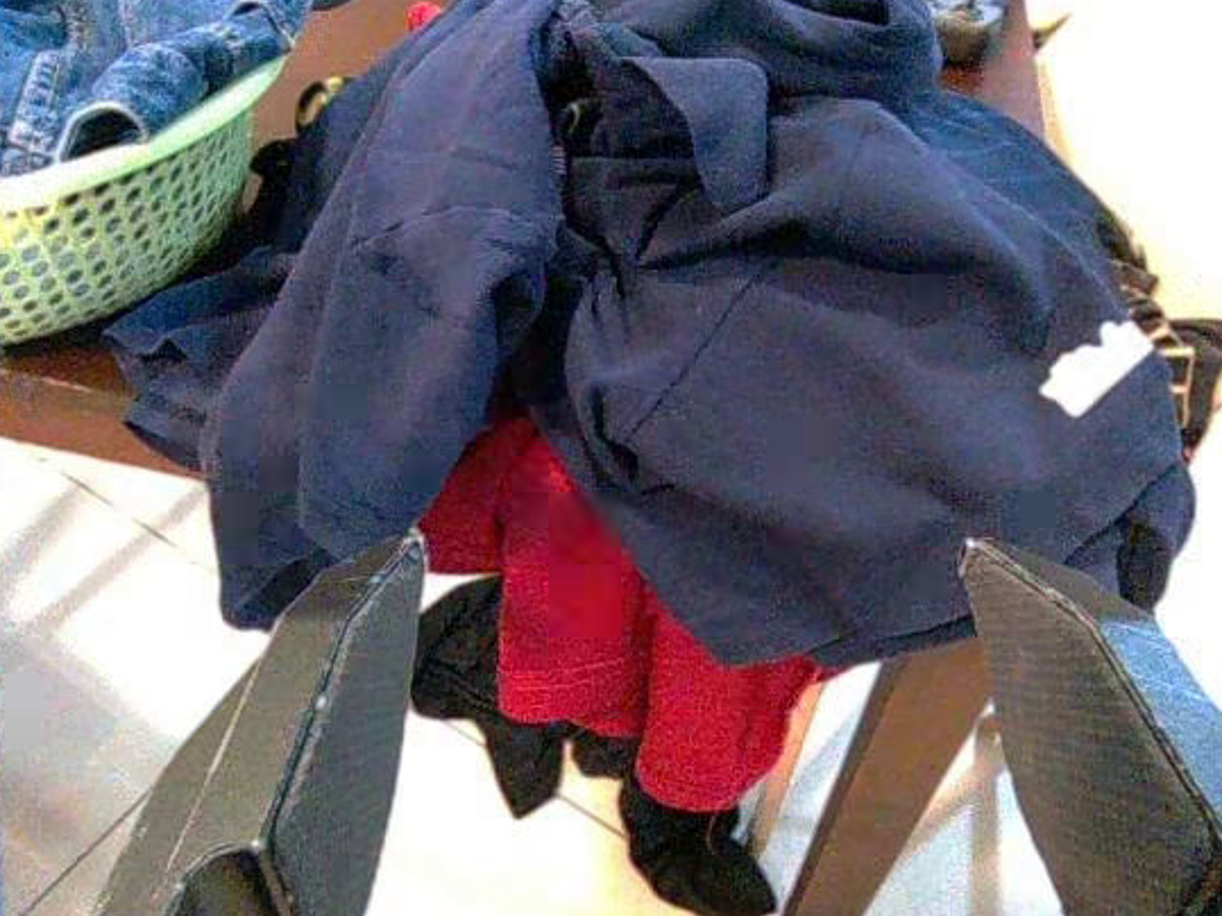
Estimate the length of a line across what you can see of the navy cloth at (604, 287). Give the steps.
Actual size ≈ 31.7 cm
Endpoints: (282, 287), (1114, 287)
Size in the image = 1114 - 282 = 832 px
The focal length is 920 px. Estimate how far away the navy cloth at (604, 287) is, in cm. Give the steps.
Depth = focal length × actual size / size in the image = 920 × 31.7 / 832 = 35.1 cm
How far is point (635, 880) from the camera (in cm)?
90.6
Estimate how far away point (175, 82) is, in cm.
37.1
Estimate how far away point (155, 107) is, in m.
0.362
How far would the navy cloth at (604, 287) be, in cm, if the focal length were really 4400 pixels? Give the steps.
Depth = focal length × actual size / size in the image = 4400 × 31.7 / 832 = 167.6 cm
